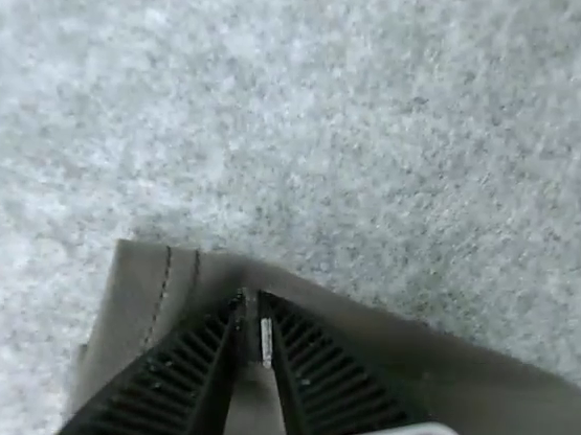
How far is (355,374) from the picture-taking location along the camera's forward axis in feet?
0.31

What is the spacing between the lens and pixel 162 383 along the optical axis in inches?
3.54

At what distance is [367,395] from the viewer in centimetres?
8.8

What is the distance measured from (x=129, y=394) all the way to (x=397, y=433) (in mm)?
48

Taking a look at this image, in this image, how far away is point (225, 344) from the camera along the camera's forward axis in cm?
10.6

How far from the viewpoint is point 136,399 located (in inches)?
3.41

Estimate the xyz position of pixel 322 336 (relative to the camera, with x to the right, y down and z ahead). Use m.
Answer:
(0.007, 0.026, 0.104)

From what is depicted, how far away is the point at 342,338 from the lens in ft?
0.34

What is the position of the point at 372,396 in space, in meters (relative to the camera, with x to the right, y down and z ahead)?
(0.015, 0.033, 0.088)

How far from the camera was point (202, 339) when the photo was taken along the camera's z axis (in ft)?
0.35

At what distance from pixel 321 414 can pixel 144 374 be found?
3.5 cm

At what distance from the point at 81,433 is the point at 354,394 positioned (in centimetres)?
4.8

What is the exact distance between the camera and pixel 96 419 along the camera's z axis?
0.08 meters

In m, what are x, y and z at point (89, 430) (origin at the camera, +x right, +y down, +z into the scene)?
(-0.034, 0.036, 0.079)

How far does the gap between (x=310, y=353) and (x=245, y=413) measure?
0.04 metres

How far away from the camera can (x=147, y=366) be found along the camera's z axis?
0.09m
